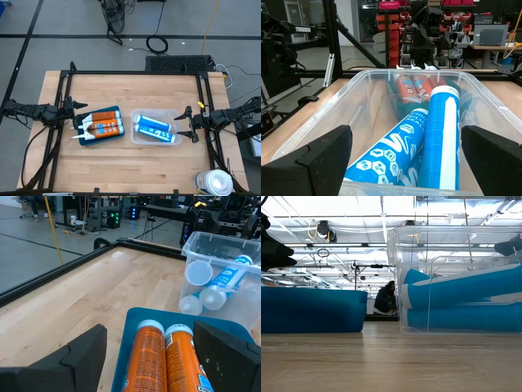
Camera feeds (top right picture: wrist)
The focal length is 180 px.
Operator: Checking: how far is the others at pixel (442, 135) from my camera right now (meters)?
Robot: 0.209
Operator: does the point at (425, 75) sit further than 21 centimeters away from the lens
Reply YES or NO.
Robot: YES
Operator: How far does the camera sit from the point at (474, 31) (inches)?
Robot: 84.2
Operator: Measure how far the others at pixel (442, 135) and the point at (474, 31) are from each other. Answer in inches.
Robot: 90.7
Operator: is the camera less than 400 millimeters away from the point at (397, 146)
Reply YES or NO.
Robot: YES
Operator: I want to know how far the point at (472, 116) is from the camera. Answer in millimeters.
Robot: 249
